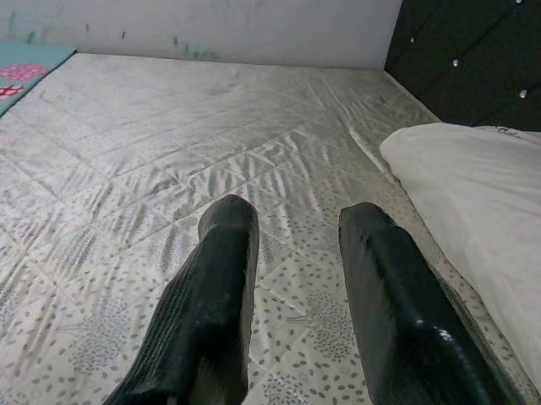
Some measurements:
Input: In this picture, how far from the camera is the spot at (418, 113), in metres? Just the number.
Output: 1.092
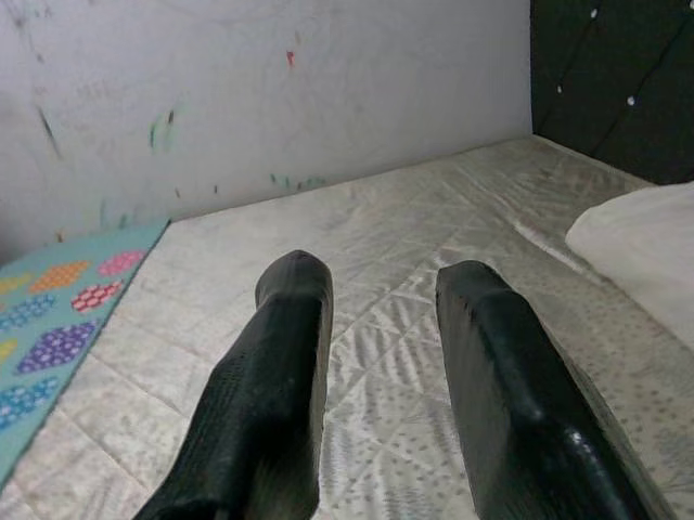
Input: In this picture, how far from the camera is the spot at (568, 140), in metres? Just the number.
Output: 1.175
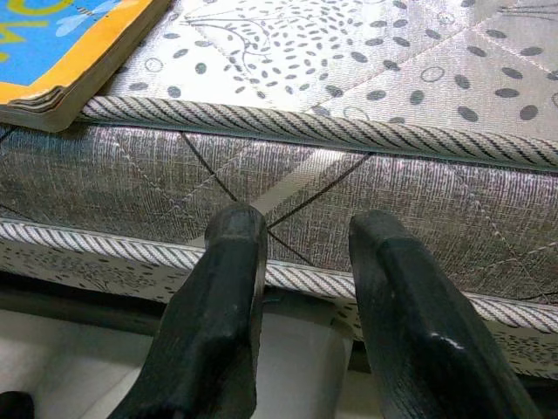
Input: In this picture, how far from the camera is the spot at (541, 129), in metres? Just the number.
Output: 0.129
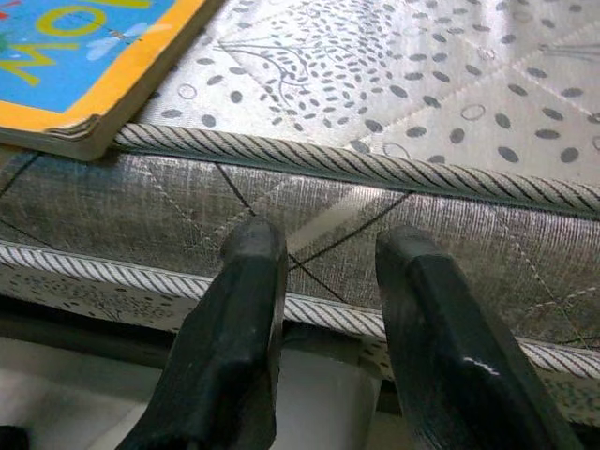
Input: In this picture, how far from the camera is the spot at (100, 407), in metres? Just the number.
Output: 0.474
